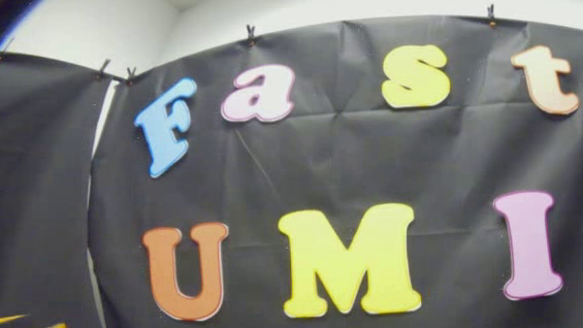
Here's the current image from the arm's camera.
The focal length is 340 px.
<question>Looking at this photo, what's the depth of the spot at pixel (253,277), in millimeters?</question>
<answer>~825 mm</answer>
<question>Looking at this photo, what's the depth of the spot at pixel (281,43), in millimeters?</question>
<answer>~1091 mm</answer>
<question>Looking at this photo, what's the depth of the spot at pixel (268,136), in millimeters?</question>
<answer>~959 mm</answer>
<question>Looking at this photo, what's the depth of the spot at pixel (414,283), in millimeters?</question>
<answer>~707 mm</answer>
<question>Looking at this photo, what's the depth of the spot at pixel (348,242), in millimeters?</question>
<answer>~794 mm</answer>
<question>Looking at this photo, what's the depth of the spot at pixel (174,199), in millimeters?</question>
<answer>~989 mm</answer>
